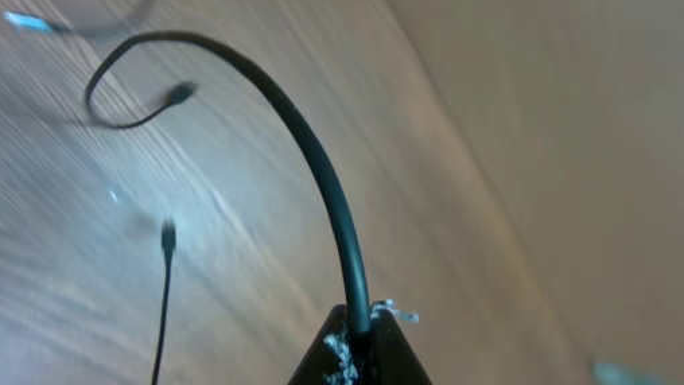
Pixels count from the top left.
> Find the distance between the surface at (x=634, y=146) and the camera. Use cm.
53.5 centimeters
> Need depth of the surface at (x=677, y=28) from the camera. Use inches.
16.4 inches
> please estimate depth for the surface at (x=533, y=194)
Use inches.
28.2 inches
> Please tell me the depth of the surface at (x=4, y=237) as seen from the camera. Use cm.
41.1 centimeters
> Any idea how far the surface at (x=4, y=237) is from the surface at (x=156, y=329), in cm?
16.7 centimeters
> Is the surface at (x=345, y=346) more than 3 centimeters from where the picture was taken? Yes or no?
yes
